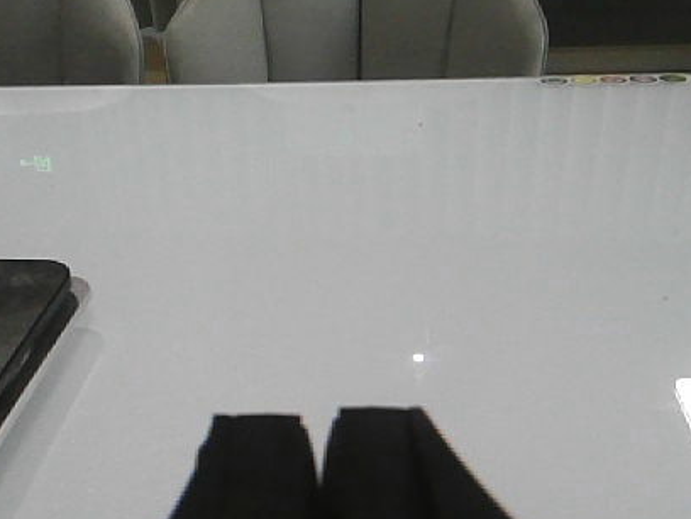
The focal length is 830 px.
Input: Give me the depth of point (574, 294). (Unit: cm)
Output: 48.9
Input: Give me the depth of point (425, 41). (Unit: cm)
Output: 109.7
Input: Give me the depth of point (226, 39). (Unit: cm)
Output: 108.4
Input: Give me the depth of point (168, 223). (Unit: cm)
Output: 58.4
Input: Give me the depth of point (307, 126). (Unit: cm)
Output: 75.1
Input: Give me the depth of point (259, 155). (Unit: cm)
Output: 69.3
